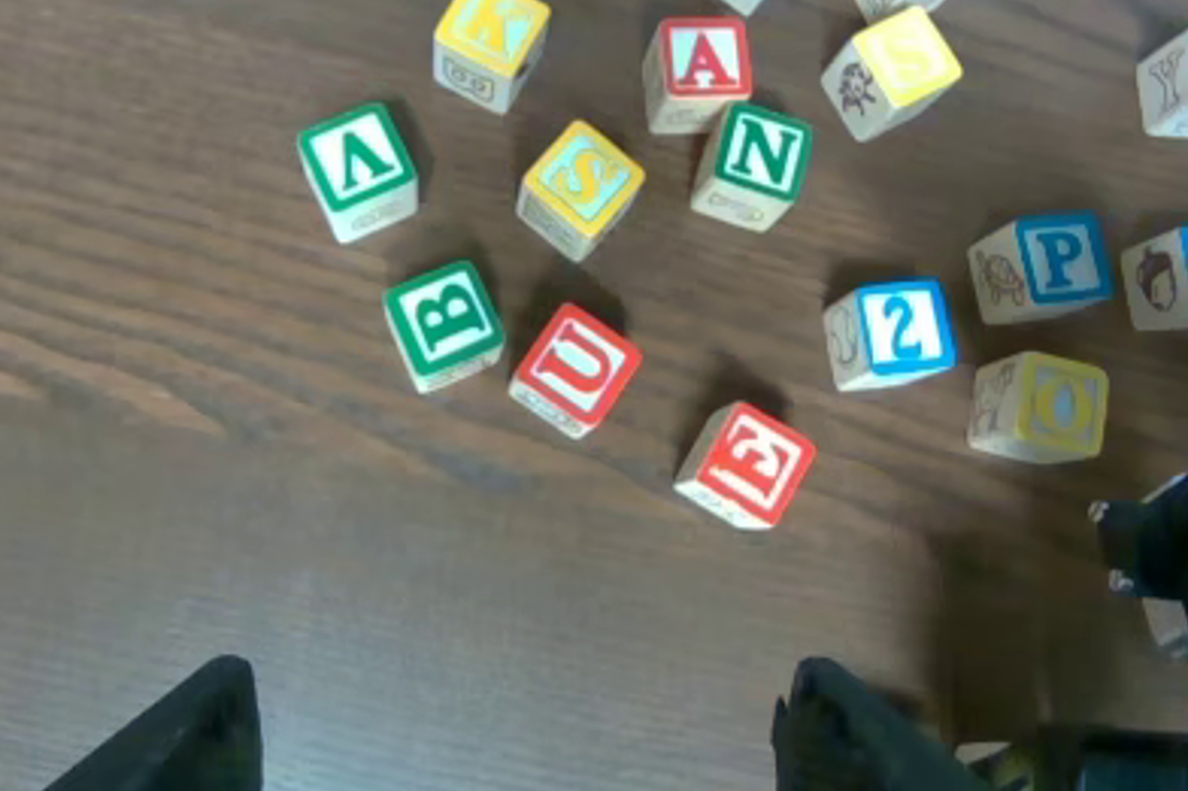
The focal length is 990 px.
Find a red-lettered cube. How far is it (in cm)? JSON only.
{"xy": [750, 459], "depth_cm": 30.6}
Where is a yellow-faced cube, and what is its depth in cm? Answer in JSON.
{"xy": [1037, 392], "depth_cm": 31.7}
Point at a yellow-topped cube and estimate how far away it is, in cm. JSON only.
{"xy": [586, 180], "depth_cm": 31.9}
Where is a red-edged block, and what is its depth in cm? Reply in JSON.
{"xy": [580, 365], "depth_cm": 30.7}
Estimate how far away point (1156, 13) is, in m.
0.385
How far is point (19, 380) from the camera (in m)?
0.321
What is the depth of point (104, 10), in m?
0.348
